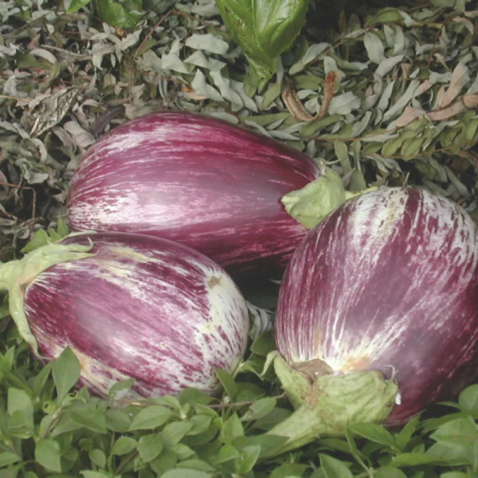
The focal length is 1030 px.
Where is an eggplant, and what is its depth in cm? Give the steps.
Position in the image: (199, 188)
Edge pixels: (77, 169), (340, 202)
Span in pixels = sqrt((340 - 77)^2 + (202 - 169)^2) = 265 px
True span ≈ 16.9 cm
Depth = focal length * true span / span in pixels = 1030 * 16.9 / 265 = 65.7 cm
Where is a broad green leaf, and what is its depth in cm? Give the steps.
Position in the image: (66, 373)
Edge pixels: (60, 403), (69, 347)
Span in pixels = sqrt((69 - 60)^2 + (403 - 347)^2) = 57 px
True span ≈ 2.8 cm
Depth = focal length * true span / span in pixels = 1030 * 2.8 / 57 = 50.6 cm
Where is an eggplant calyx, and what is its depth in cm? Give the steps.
Position in the image: (330, 404)
Edge pixels: (267, 431), (397, 388)
Span in pixels = sqrt((397 - 267)^2 + (431 - 388)^2) = 137 px
True span ≈ 7.1 cm
Depth = focal length * true span / span in pixels = 1030 * 7.1 / 137 = 53.4 cm
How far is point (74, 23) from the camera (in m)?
0.786
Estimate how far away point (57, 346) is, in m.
0.573
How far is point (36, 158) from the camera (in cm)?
75.6
